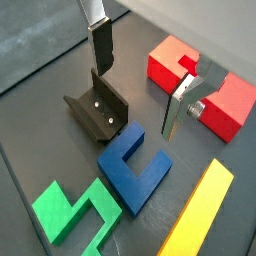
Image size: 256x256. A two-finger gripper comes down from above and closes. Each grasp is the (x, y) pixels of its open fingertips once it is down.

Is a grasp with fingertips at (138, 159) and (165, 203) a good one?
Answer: Yes

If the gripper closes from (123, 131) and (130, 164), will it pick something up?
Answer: Yes

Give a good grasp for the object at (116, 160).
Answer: [[111, 136], [134, 169]]

